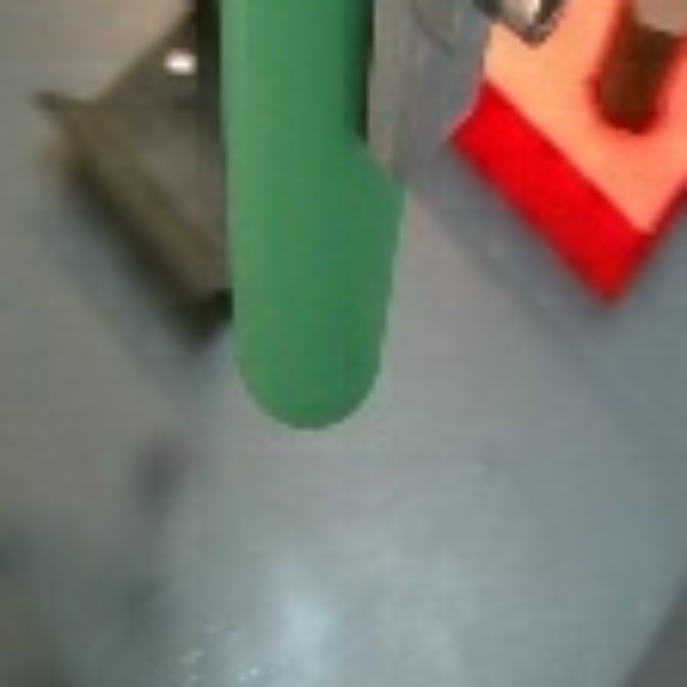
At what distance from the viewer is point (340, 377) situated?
0.183 meters

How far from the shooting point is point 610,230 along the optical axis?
0.453 metres

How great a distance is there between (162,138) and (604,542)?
256mm

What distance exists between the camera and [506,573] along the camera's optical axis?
425 millimetres

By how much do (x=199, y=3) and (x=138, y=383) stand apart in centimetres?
17.1

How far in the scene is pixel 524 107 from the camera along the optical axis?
0.456m

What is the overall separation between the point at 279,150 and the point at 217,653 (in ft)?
0.938

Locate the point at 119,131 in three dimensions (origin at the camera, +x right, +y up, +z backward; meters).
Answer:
(-0.115, 0.082, -0.479)

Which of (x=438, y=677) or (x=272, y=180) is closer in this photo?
(x=272, y=180)

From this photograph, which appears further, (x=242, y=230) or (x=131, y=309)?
(x=131, y=309)

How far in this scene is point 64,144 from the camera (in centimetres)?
48.3

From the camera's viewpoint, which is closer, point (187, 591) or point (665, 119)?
point (187, 591)

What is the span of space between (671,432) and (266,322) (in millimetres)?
331

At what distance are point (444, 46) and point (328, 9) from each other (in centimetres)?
1.7

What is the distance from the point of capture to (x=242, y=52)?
133mm

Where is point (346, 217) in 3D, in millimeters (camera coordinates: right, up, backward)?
(0, 15, -152)

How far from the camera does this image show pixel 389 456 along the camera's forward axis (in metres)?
0.440

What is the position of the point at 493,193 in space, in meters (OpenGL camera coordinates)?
(0.077, 0.059, -0.497)

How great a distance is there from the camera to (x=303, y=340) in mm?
173

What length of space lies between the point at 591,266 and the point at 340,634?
0.598 feet

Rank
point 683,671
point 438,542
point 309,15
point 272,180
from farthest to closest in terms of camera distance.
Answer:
point 438,542, point 683,671, point 272,180, point 309,15

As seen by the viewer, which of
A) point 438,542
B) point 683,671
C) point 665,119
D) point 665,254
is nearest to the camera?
point 683,671

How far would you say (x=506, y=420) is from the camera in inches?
17.78
